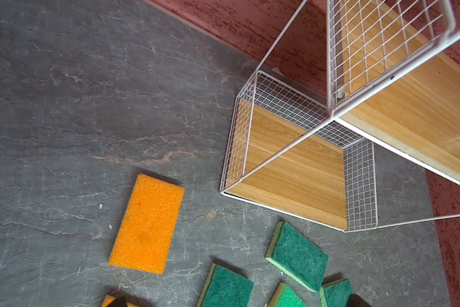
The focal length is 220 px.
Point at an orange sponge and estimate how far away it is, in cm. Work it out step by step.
Position in the image: (148, 223)
Edges: (123, 218), (172, 233)
Span in pixels = √((172 − 123)² + (233 − 218)²) = 51 px
True span ≈ 6.6 cm
Distance = focal length × true span / span in pixels = 220 × 6.6 / 51 = 28.5 cm
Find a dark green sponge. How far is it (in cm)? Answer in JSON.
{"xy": [335, 292], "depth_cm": 40.7}
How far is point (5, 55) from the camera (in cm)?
29.4
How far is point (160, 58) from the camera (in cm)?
39.7
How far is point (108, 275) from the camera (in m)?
0.281
